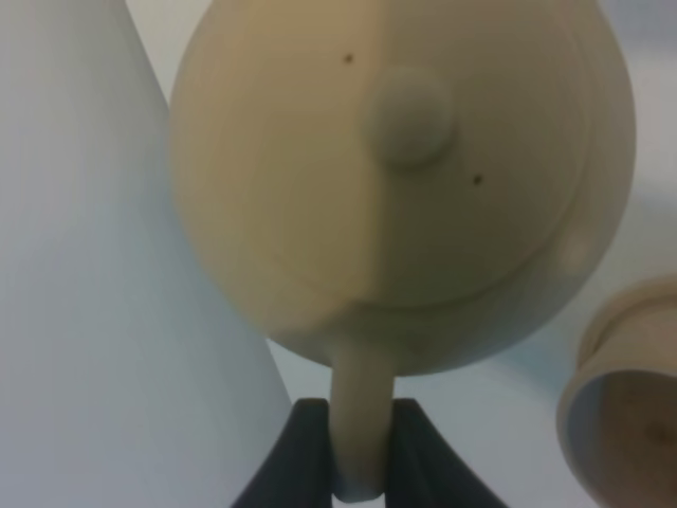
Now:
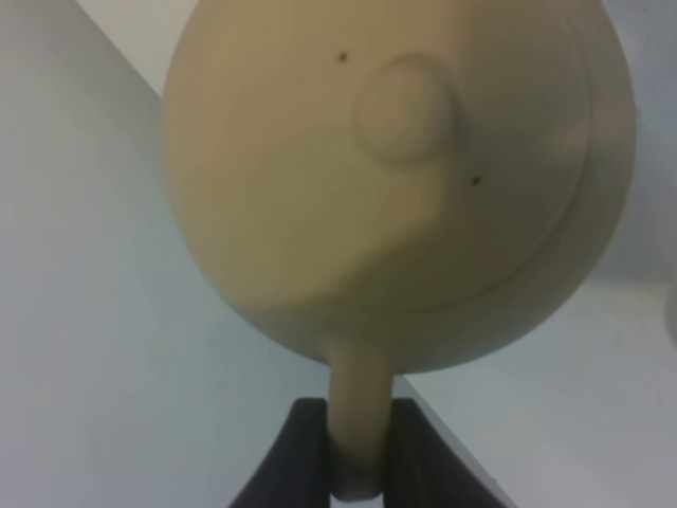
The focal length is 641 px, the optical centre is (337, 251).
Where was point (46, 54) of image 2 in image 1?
out of view
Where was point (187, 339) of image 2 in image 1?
[33, 225]
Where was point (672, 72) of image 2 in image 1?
[635, 93]
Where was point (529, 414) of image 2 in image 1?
hidden
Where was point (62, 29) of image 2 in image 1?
out of view
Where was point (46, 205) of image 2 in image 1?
out of view
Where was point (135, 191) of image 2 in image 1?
[31, 46]
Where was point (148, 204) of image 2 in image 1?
[40, 66]
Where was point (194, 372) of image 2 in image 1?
[28, 262]
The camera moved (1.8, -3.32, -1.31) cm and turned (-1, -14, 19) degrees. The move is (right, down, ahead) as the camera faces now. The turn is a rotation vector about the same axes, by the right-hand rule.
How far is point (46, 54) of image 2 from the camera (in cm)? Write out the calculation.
Same point in image 1: out of view, so can't triangulate
Depth ≈ 38.8 cm
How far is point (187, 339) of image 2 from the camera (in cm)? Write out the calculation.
Same point in image 1: (33, 225)
Lens distortion: small
With the camera's turn undone = (33, 225) rotated by (1, 14, -19) degrees = (211, 284)
Disparity in y = 284 - 339 = -55 px
Pixels from centre = 284 - 251 = 33 px
Depth = (focal length * move down - pixels from centre * move ahead) / disparity = (641 * (-3.32) - 33 * (-1.31)) / (-55) = (-2128.12 - (-43.23)) / (-55) = -2084.89 / (-55) = 37.9 cm
